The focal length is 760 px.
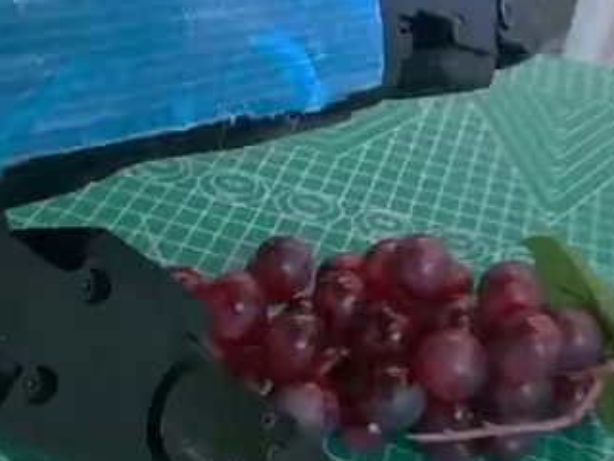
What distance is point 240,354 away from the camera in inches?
8.24

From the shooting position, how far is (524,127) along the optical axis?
377 millimetres

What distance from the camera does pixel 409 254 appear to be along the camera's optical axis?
217 millimetres

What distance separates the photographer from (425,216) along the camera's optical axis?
317 millimetres

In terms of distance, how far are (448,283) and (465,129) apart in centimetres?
17.6

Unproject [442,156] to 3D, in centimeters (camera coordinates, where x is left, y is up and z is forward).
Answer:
(-6.4, 3.5, 35.2)

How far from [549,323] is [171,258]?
0.485 ft

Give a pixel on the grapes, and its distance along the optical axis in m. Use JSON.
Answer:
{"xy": [415, 344], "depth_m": 0.203}

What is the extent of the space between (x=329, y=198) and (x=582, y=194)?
0.118 m

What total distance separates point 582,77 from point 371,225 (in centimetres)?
19.7

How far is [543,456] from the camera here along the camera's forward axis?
0.746ft

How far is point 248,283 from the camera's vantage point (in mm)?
212

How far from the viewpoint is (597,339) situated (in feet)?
0.673

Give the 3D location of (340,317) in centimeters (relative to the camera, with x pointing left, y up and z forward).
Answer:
(-1.0, -2.5, 21.6)

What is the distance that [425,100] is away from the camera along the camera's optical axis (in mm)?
390

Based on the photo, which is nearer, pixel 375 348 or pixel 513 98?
pixel 375 348
